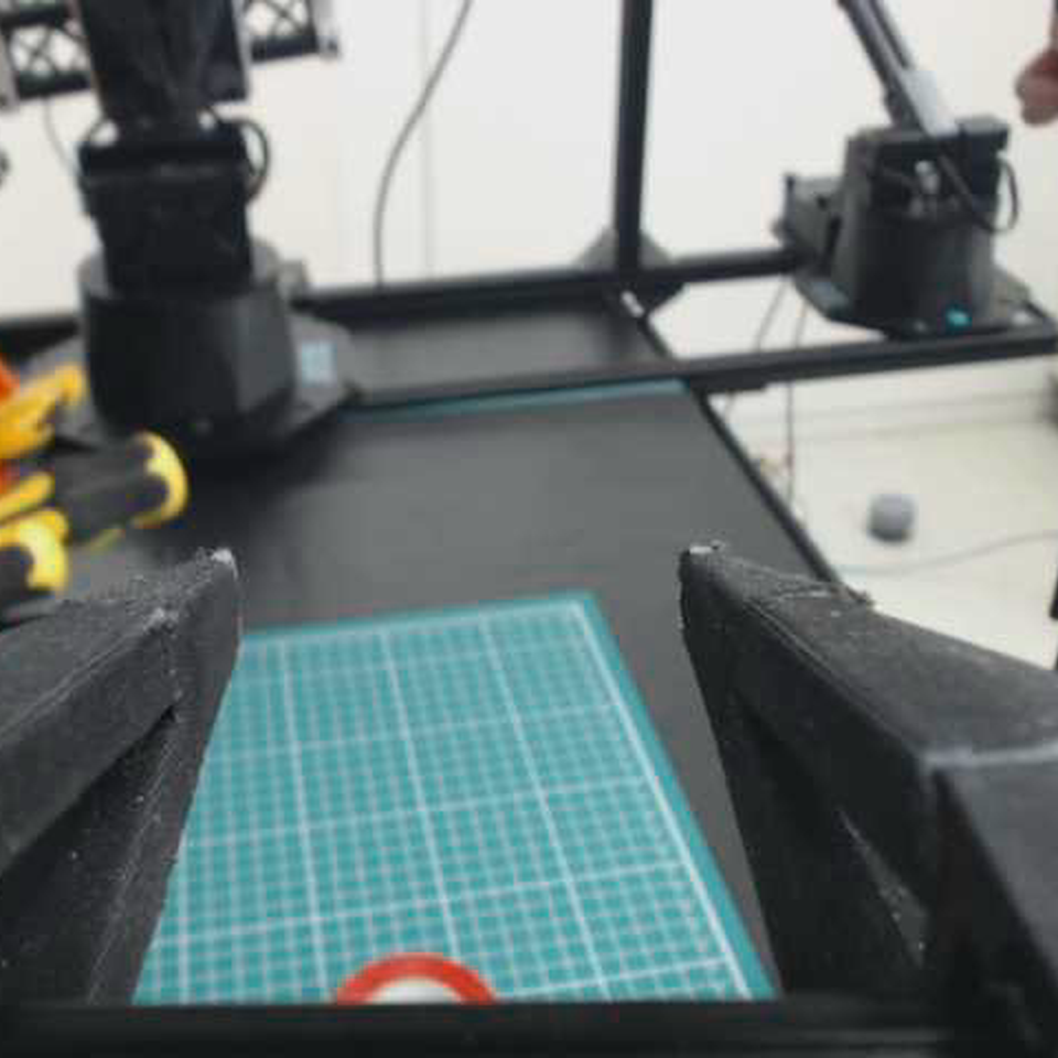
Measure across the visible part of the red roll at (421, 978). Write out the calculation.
Actual size ≈ 4.7 cm
Endpoints: (347, 978), (483, 978)
Apparent size = 483 - 347 = 136 px
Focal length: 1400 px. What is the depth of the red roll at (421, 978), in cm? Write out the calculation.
Depth = focal length * actual size / apparent size = 1400 * 4.7 / 136 = 48.4 cm
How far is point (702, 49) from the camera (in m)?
1.893
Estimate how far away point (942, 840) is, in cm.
9.7
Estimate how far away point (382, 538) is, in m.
0.757
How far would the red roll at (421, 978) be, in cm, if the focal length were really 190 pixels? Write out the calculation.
Depth = focal length * actual size / apparent size = 190 * 4.7 / 136 = 6.6 cm
